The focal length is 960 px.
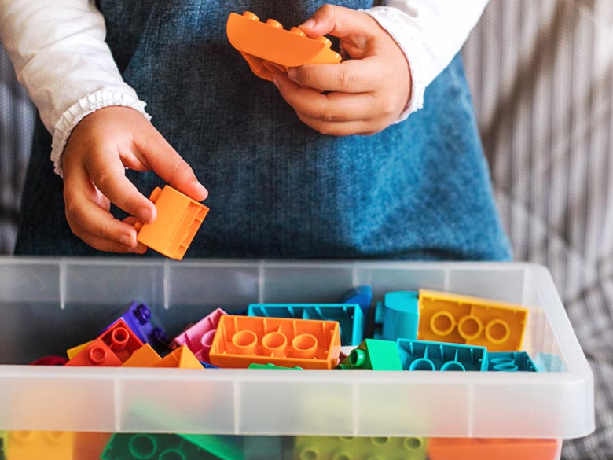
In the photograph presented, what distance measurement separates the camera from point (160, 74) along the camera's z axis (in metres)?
0.59

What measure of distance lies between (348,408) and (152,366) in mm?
119

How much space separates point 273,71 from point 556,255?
0.46 m

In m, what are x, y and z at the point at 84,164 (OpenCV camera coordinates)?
(-0.12, -0.04, 0.53)

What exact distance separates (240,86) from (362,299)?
0.51 feet

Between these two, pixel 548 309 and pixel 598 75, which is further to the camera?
pixel 598 75

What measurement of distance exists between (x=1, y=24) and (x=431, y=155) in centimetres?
30

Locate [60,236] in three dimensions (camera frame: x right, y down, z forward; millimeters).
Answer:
(-167, 4, 646)

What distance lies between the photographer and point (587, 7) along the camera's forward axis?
0.87 meters

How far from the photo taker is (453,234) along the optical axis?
0.66m

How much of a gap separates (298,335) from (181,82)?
0.58 feet

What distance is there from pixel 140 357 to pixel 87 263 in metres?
0.12

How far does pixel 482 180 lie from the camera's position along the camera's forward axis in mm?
685

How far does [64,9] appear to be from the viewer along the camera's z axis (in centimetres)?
59

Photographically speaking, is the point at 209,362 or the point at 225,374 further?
the point at 209,362

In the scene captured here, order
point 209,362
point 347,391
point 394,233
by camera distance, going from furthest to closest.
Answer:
point 394,233
point 209,362
point 347,391

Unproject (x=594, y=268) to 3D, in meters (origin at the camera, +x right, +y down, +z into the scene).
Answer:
(0.27, 0.04, 0.91)

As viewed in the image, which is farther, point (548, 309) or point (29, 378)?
point (548, 309)

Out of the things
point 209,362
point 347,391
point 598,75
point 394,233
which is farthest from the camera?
point 598,75

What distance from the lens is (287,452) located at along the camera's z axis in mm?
470

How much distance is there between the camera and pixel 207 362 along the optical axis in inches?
21.3

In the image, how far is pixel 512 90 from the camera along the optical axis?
35.1 inches

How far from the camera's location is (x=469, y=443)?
469 mm
